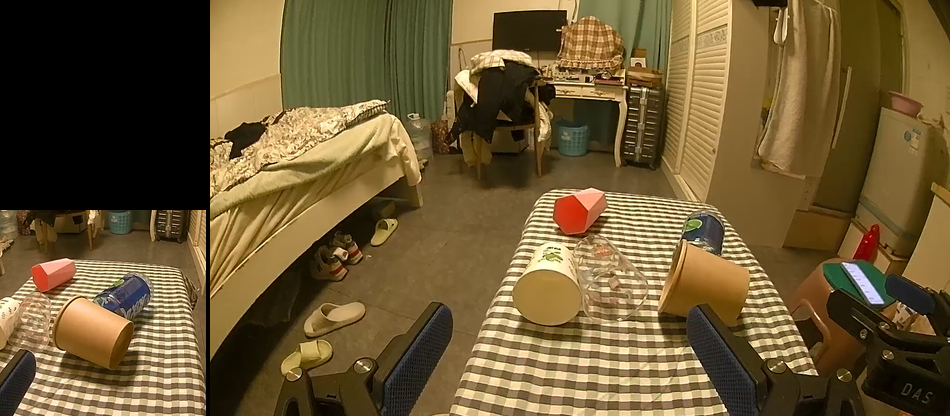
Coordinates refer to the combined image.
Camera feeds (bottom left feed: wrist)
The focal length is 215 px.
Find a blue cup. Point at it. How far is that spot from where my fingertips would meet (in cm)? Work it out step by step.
Where the fingertips would meet: pixel (127, 350), depth ≈ 12.9 cm
Blue cup: pixel (126, 295), depth ≈ 34.5 cm
Forward = object depth - fingertip depth = 34.5 - 12.9 = 21.6 cm
Right of the fingertips ≈ 0.1 cm
Down from the fingertips ≈ -2.9 cm
Straight-line distance = √(forward² + right² + down²) = √(21.6² + 0.1² + (-2.9)²) = 21.8 cm
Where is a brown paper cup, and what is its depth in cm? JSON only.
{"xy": [93, 332], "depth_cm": 25.8}
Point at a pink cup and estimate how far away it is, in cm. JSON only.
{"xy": [53, 273], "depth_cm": 44.5}
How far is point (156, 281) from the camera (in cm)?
51.1
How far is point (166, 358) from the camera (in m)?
0.302
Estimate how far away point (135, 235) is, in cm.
254.2
